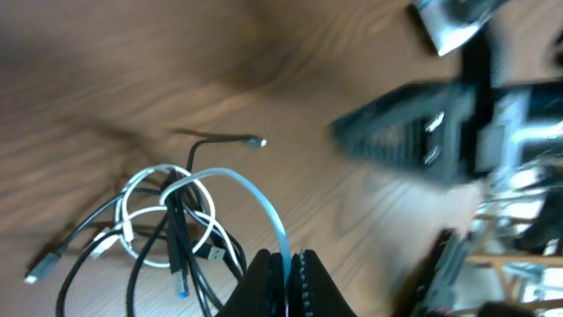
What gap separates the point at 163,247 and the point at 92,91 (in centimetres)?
16.4

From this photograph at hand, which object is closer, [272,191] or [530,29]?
[272,191]

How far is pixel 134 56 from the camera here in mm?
311

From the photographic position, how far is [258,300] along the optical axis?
6.3 cm

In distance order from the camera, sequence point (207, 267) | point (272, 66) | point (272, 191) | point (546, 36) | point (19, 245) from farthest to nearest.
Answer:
point (546, 36) > point (272, 66) > point (272, 191) > point (207, 267) > point (19, 245)

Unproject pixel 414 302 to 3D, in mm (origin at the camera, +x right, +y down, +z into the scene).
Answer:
(209, 227, 458)

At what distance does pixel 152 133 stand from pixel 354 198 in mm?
293

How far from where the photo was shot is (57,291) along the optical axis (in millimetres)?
242

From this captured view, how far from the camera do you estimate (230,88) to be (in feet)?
1.203

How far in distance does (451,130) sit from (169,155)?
25.8 centimetres

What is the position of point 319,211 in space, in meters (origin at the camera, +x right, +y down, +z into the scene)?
(0.051, 0.072, 0.405)

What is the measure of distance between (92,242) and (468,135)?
0.306m

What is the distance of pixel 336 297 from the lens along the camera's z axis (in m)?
0.063

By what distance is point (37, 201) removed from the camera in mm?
247

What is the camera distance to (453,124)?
178mm

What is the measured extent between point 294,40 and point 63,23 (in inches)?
10.99

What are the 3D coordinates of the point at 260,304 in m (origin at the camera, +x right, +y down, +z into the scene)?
(-0.004, 0.031, 0.062)

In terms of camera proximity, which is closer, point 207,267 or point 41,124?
point 41,124

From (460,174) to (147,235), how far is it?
27.0cm

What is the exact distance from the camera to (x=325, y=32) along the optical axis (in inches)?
19.05

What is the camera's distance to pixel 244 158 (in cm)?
35.9

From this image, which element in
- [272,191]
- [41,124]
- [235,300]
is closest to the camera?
[235,300]

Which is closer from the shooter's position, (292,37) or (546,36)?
(292,37)
